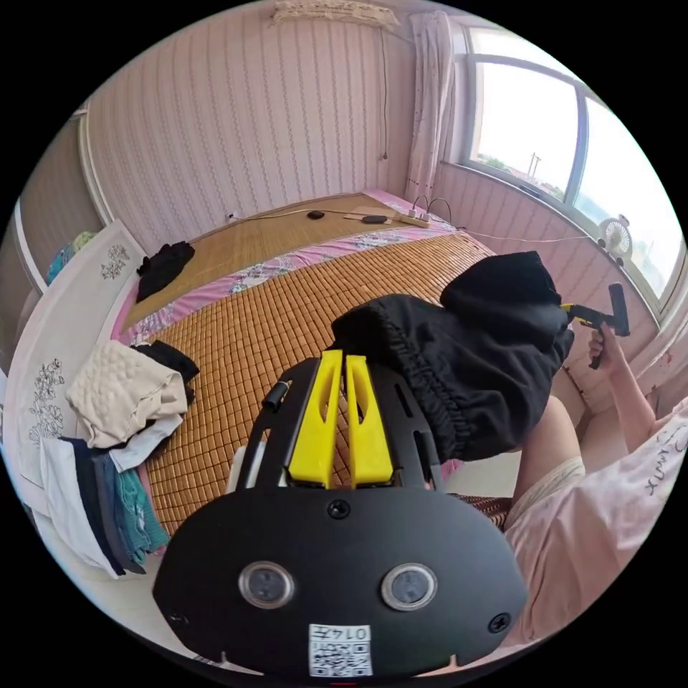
**Please estimate how far point (272, 251) lies from point (198, 267). Give it in inches. A rough figure will do.**
approximately 22 in

**Is point (197, 337) set back farther from the camera than point (177, 449)? (yes/no)**
yes

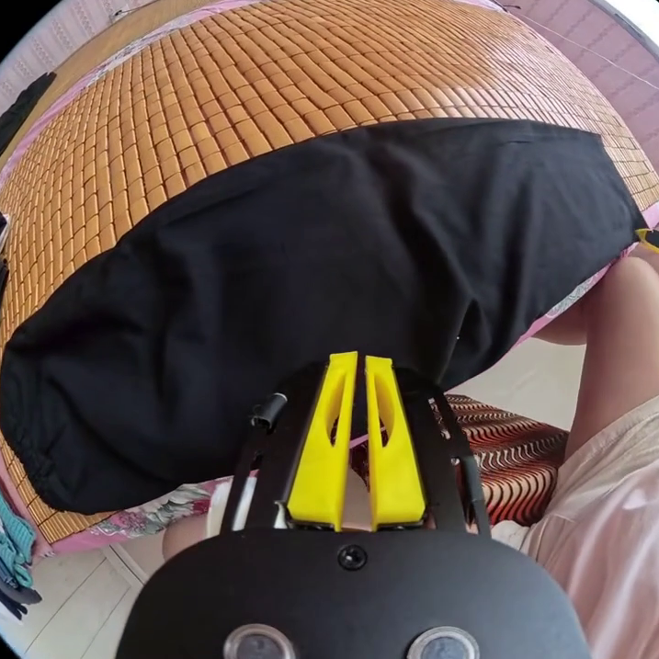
**Please estimate how far point (221, 370) lies from point (148, 409). Give it in inches. A rough figure will do.**
approximately 3 in

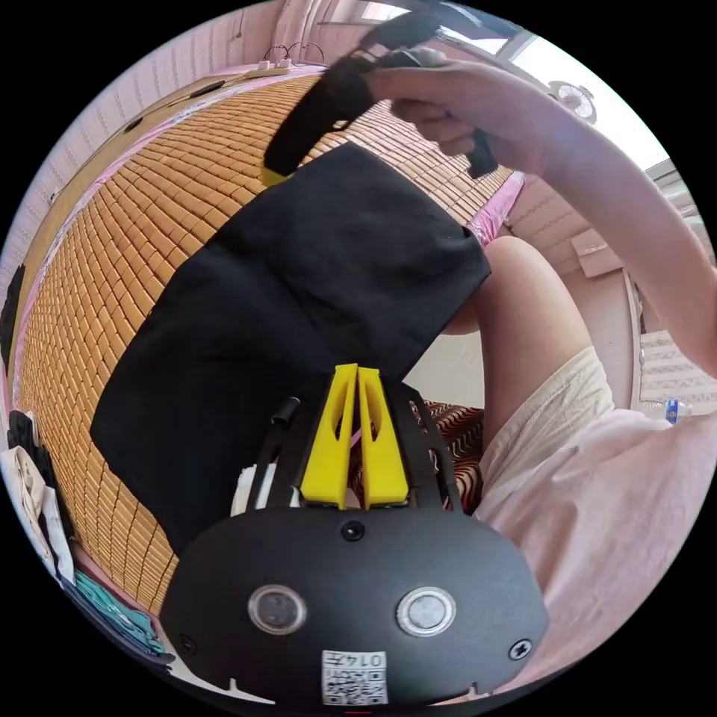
**Please estimate how far point (525, 485) lies from point (478, 419). Give it in inches. A rough figure will do.**
approximately 9 in

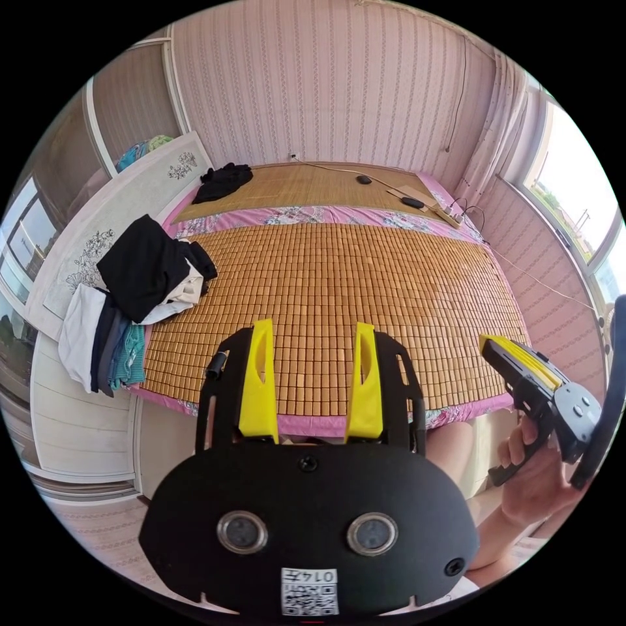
**Please estimate how far point (277, 180) lies from point (184, 204). Give it in inches. A rough figure will do.**
approximately 34 in

